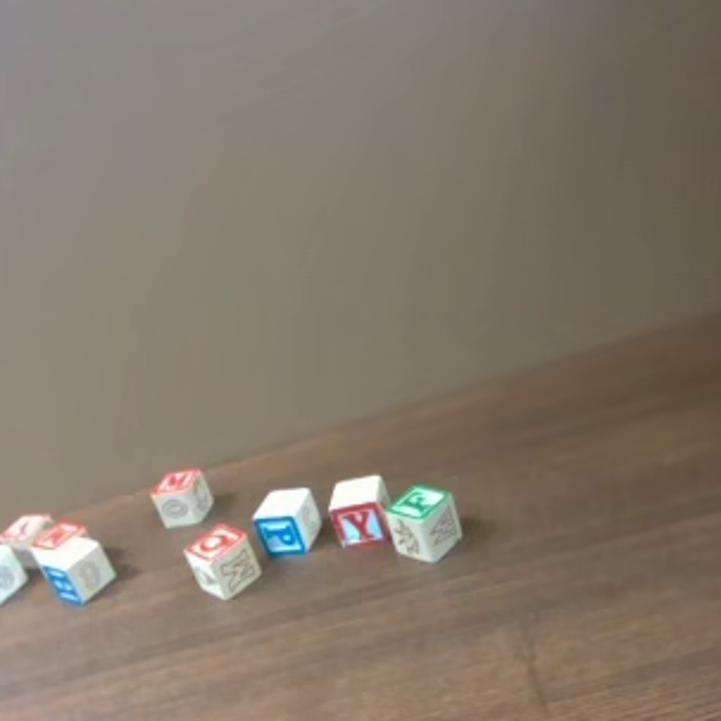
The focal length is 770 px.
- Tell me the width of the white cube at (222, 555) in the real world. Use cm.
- 3.8 cm
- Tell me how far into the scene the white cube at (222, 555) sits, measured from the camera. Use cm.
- 45.7 cm
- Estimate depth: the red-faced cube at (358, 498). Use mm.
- 463 mm
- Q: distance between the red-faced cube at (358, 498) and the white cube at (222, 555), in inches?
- 3.4 in
